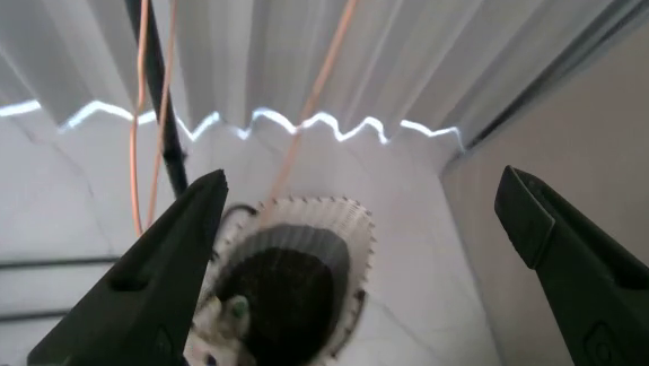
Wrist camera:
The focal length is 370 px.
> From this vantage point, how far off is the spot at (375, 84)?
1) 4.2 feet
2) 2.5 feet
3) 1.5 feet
1
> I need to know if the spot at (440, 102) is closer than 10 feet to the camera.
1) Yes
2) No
1
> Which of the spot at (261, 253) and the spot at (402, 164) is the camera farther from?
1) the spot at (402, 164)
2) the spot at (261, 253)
1
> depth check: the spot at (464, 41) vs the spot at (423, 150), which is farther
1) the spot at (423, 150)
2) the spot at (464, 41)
1
